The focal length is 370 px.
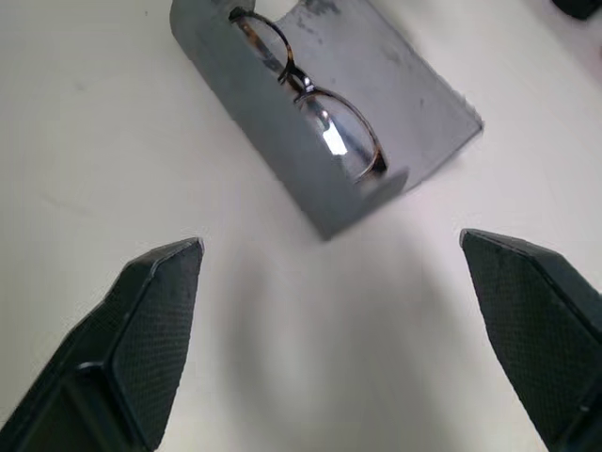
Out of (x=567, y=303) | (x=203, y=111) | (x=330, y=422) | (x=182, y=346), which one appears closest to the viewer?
(x=567, y=303)

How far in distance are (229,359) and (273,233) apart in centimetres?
6.1

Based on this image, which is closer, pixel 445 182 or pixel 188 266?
pixel 188 266

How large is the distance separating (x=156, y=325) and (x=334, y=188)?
0.366ft

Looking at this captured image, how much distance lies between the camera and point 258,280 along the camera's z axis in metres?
0.163

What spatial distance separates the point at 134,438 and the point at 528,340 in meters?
0.076

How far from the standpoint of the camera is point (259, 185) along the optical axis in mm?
189

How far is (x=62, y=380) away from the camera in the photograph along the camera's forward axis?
5.3 cm

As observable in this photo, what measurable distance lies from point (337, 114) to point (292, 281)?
96 mm

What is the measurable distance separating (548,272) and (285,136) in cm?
12.8

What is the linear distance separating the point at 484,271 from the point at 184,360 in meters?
0.075

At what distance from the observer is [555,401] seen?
6.5cm

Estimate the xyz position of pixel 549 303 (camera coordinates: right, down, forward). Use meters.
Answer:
(0.046, 0.014, 0.067)

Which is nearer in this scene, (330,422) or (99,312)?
(99,312)

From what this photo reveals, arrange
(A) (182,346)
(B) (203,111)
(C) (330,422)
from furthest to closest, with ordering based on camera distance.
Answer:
(B) (203,111), (C) (330,422), (A) (182,346)

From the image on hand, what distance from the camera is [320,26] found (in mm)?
229

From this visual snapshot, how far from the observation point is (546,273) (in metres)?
0.069

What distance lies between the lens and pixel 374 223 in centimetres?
19.6

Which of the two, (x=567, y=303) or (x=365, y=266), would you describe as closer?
(x=567, y=303)

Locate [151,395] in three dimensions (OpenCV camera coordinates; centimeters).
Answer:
(-2.7, 3.1, 6.8)

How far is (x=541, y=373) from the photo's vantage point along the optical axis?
2.72 inches

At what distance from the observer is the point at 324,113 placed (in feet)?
0.652

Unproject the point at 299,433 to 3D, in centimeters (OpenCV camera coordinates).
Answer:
(0.1, 7.8, 13.8)
